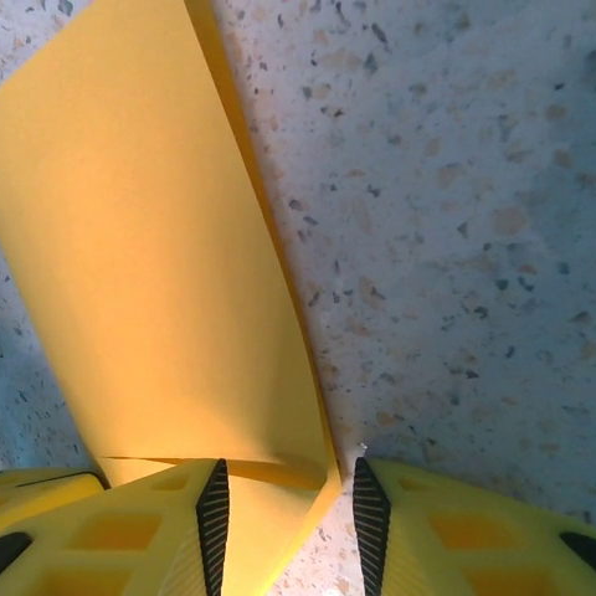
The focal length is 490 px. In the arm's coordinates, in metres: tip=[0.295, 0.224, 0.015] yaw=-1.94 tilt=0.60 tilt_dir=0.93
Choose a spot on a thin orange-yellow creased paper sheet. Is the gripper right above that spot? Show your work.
Thin orange-yellow creased paper sheet: pixel (111, 160)
Spot straight below the gripper: (309, 466)
Gap right in the image ≈ -0.049 m
Gap up in the image ≈ 0.059 m
Image right, in the arm's axes = (cos(yaw), sin(yaw)) = (cos(-1.94), sin(-1.94)) = (-0.361, -0.933)
Image up, in the arm's axes = (-sin(yaw), cos(yaw)) = (0.933, -0.361)
Move = gap right × image right + gap up × image up = -0.049 × (-0.361, -0.933) + 0.059 × (0.933, -0.361) = (0.073, 0.024) m
Target = tip + move = (0.295, 0.224) + (0.073, 0.024) = (0.368, 0.248) m
Length of the move = √(0.073² + 0.024²) = 0.077 m
Lined up (within 0.02 m)? 0.077 ≥ 0.02, so no
